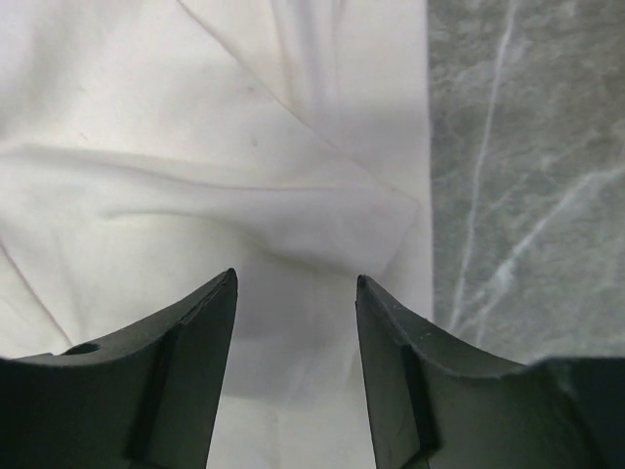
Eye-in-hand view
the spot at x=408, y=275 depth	20 cm
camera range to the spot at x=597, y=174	22 cm
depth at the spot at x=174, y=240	17 cm
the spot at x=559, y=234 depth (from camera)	22 cm
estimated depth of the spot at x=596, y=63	21 cm
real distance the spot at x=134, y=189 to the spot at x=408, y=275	14 cm
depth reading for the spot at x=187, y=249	17 cm
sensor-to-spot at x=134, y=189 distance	16 cm
